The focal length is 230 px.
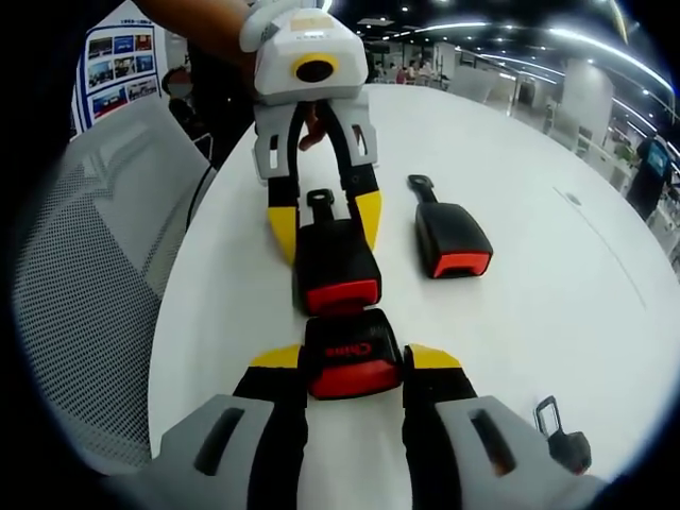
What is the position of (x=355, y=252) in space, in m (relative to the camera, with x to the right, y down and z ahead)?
(0.006, 0.000, 0.145)

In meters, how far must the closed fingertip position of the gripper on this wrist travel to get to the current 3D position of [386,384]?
0.033

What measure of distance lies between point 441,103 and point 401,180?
0.809 metres

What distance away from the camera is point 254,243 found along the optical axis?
0.198 meters

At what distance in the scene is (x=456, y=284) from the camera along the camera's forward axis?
0.517ft

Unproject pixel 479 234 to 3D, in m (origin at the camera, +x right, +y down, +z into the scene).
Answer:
(0.105, -0.014, 0.155)

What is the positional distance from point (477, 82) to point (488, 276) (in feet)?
5.997

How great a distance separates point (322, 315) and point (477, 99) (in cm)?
176.7

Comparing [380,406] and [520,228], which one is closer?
[380,406]

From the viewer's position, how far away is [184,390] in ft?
0.334

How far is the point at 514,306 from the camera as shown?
0.137 metres

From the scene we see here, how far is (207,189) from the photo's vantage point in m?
0.294

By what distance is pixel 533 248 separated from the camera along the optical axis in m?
0.179

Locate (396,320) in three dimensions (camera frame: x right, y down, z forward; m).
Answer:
(0.033, 0.045, 0.141)

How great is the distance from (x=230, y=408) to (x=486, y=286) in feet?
0.596

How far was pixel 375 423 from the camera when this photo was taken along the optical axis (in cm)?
9.6

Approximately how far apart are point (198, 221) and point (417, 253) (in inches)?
9.82

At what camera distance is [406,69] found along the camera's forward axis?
3.807m

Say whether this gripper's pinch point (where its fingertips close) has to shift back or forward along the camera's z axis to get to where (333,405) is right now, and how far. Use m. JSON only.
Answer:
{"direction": "back", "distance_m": 0.021}

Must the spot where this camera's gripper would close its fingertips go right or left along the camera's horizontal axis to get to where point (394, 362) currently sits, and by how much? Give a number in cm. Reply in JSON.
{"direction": "right", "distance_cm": 2.0}

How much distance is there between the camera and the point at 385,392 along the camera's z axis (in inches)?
4.28

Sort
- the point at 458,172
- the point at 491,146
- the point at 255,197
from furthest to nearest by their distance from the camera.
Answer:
the point at 491,146 > the point at 458,172 > the point at 255,197

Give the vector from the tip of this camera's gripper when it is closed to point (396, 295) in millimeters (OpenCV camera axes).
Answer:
(32, -30, 29)

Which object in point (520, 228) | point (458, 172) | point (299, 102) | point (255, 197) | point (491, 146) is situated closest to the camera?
point (299, 102)

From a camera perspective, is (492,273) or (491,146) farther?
(491,146)

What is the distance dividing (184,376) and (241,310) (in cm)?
7.0

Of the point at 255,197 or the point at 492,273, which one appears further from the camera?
the point at 255,197
